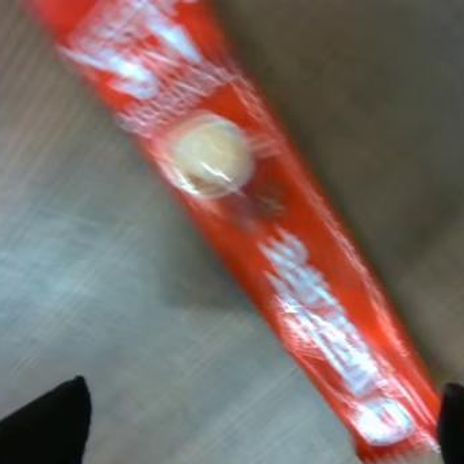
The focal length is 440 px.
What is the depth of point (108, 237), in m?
0.120
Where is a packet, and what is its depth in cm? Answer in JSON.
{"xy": [146, 46], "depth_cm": 9.4}
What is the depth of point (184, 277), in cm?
12.2
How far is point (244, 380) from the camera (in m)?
0.132
